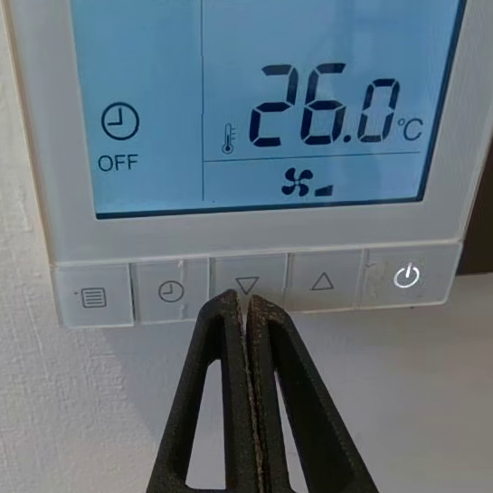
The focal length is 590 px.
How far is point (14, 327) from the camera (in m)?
0.139
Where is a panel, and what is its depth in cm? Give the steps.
Position in the image: (42, 133)
Opposite edges: (33, 162), (484, 162)
Size in the image = 484 − 33 = 451 px
True size ≈ 8.2 cm
Distance = focal length × true size / size in the image = 590 × 8.2 / 451 = 10.7 cm
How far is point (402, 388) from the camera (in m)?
0.157
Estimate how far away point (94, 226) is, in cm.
11.0
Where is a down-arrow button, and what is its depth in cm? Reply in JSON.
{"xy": [248, 279], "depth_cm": 12.0}
